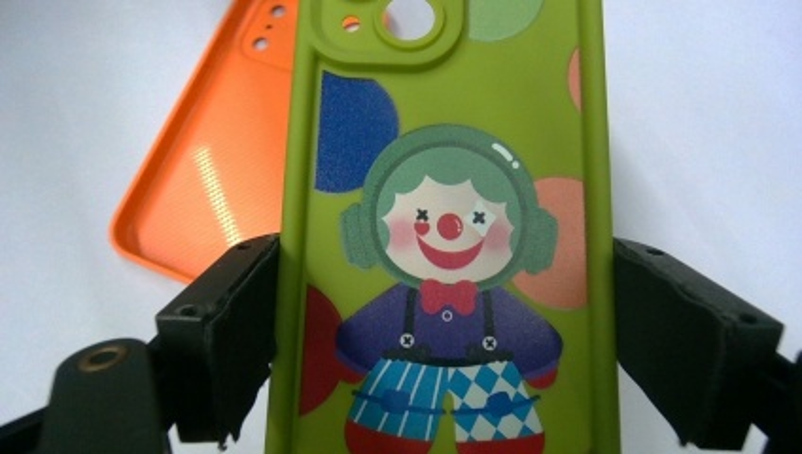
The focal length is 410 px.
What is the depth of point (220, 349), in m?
0.061
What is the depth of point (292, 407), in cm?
7.7
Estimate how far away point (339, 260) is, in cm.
8.1
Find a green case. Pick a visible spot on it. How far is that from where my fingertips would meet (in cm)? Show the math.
Where the fingertips would meet: at (433, 250), depth ≈ 11.2 cm
Green case: at (447, 335), depth ≈ 7.8 cm
Ahead = object depth - fingertip depth = 7.8 - 11.2 = -3.4 cm
Right of the fingertips ≈ 0.0 cm
Down from the fingertips ≈ 1.4 cm
Total distance = √(ahead² + right² + down²) = √((-3.4)² + 0.0² + 1.4²) = 3.7 cm
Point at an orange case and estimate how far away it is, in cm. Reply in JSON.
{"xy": [201, 203], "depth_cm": 17.9}
